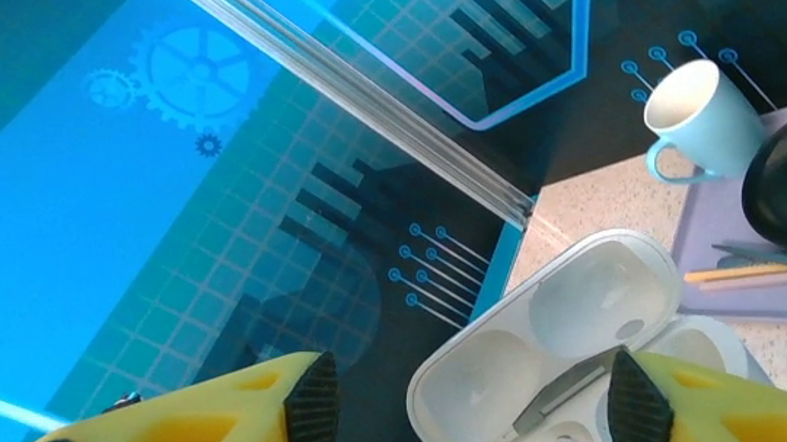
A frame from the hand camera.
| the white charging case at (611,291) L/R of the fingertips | right |
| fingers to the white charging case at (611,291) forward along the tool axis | 0.7 in |
